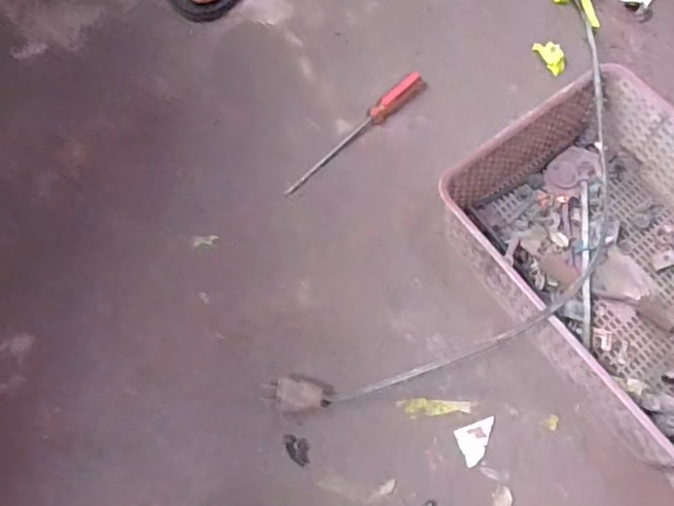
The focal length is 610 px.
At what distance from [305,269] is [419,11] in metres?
0.39

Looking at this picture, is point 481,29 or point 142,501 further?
point 481,29

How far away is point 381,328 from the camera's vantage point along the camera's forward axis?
2.036 feet

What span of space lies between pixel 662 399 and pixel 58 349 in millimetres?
596

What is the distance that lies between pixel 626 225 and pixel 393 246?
261 millimetres

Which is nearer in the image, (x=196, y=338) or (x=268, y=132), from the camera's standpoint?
(x=196, y=338)

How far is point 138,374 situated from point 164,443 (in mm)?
73

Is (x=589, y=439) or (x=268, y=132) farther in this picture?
(x=268, y=132)

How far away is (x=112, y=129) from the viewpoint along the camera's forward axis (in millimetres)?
734

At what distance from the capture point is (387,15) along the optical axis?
0.80 metres

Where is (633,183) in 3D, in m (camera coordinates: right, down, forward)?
(0.345, -0.080, 0.675)

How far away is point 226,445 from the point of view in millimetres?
586

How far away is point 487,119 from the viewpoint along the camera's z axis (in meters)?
0.73

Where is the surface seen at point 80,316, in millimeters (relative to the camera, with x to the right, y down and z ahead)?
(-256, 64, 648)

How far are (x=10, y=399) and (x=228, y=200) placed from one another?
0.28m

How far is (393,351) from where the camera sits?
2.001ft

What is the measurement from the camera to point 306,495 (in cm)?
56.4

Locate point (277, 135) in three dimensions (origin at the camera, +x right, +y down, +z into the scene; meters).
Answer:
(-0.067, -0.137, 0.718)

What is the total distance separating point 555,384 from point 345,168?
32.4cm

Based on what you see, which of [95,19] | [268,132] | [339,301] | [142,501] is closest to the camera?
[142,501]

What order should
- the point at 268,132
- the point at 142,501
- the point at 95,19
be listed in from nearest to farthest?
the point at 142,501 < the point at 268,132 < the point at 95,19

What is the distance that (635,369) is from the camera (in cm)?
59.2

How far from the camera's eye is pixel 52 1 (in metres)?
0.82
